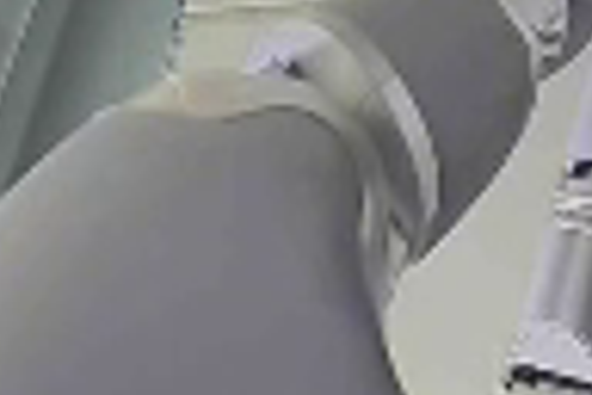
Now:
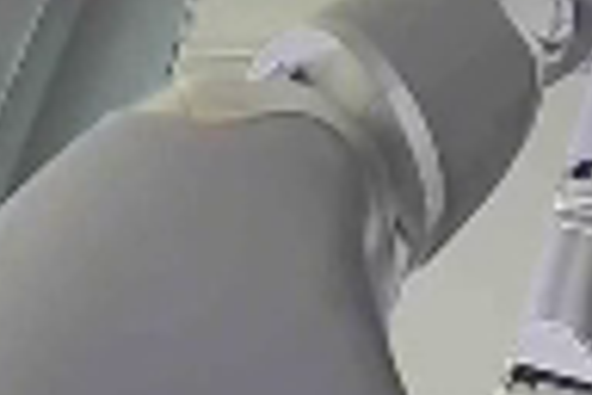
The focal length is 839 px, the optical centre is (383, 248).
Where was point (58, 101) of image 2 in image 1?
[66, 63]
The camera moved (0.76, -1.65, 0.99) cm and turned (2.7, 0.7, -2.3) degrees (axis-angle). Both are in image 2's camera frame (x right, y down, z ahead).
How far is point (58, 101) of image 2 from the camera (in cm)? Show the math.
Match in image 1: (66, 63)
Lens distortion: too large to triangulate
Depth ≈ 198.3 cm
